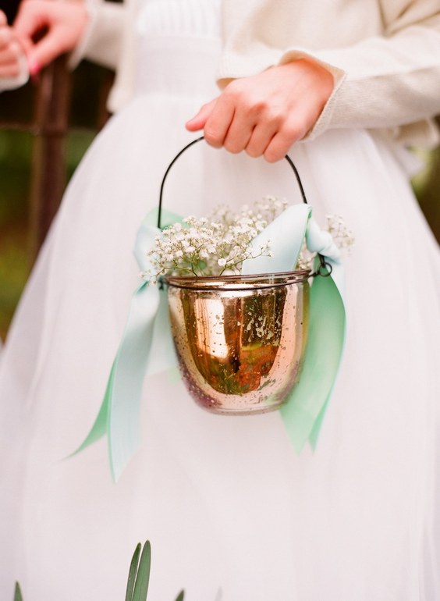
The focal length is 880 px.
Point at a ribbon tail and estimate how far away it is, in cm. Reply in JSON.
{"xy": [130, 379], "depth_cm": 74.0}
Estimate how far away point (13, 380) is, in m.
0.934
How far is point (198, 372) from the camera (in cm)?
70.4
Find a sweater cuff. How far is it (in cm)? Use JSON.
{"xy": [332, 97], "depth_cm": 73.4}
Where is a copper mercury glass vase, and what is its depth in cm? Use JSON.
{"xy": [240, 338], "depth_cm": 67.9}
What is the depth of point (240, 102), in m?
0.717
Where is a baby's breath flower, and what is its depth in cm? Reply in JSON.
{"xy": [224, 241], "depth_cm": 68.7}
